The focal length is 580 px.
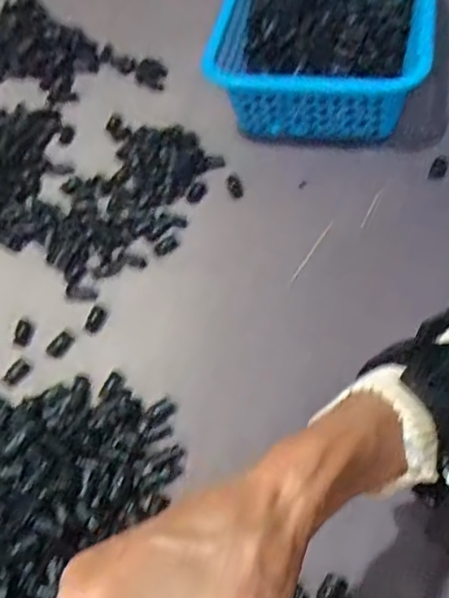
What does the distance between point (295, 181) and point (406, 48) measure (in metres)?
0.180

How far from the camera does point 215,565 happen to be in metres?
0.165

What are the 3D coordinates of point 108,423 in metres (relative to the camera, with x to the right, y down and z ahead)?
(-0.091, 0.100, 0.456)

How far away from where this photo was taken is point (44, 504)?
15.46 inches

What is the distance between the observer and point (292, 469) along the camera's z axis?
194 millimetres

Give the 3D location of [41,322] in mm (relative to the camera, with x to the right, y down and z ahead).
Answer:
(-163, 26, 542)

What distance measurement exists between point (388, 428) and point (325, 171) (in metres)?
0.455

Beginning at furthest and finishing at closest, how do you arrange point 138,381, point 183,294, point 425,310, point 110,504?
point 425,310 → point 183,294 → point 138,381 → point 110,504

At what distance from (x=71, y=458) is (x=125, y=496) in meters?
0.051

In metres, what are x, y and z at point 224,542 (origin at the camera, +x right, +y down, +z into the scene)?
(0.000, 0.076, 0.170)

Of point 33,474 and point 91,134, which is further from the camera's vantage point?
point 91,134

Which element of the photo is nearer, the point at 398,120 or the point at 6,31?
the point at 398,120

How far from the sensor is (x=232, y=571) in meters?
0.163

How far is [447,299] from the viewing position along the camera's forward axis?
637mm

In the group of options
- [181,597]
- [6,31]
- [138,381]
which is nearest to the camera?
[181,597]

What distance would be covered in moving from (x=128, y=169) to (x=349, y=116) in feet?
0.765

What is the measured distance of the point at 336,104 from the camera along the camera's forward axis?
610 mm

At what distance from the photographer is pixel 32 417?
0.467 meters

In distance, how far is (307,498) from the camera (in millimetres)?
189

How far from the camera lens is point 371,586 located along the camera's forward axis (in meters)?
0.352

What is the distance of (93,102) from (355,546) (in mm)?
602

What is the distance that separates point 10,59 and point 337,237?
19.04 inches

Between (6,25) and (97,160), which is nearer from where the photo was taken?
(97,160)
